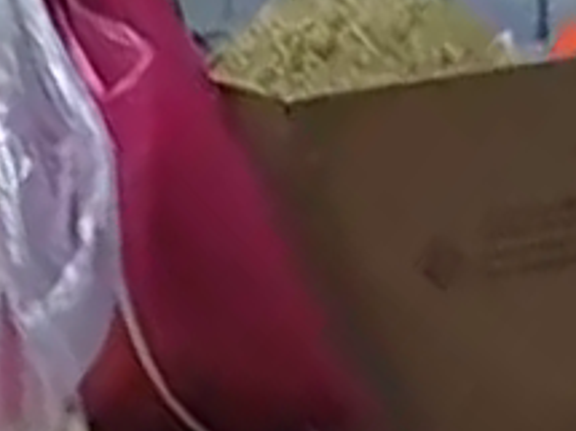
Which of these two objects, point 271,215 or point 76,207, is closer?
point 76,207

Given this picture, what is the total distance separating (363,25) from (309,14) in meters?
0.04

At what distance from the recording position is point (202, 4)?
8.602 feet

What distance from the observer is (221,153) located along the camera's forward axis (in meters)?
0.75

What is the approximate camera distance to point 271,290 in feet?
2.60

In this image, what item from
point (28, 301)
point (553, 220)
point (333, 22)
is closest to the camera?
point (28, 301)

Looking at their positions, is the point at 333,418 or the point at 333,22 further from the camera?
the point at 333,22

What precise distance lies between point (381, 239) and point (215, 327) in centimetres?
10.4

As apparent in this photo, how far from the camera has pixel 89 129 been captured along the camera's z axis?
2.305ft

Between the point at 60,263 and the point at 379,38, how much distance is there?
2.006 ft

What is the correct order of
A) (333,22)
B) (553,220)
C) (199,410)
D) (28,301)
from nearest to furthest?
(28,301) → (199,410) → (553,220) → (333,22)

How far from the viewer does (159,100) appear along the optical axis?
2.395ft

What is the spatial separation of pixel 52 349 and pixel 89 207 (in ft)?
0.21

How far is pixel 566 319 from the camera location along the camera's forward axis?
2.959 ft

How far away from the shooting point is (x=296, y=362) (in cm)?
82.0

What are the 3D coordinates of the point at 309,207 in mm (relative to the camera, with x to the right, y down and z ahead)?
(11, -4, 806)

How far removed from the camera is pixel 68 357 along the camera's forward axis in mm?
689

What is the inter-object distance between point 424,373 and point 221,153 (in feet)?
0.63

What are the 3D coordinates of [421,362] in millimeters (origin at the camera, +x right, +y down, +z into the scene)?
(71, 78, 858)

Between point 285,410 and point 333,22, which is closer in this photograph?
point 285,410

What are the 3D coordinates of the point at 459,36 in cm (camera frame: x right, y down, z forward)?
(12.9, -13.6, 121.9)

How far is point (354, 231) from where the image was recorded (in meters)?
0.82

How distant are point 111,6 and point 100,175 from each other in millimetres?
91
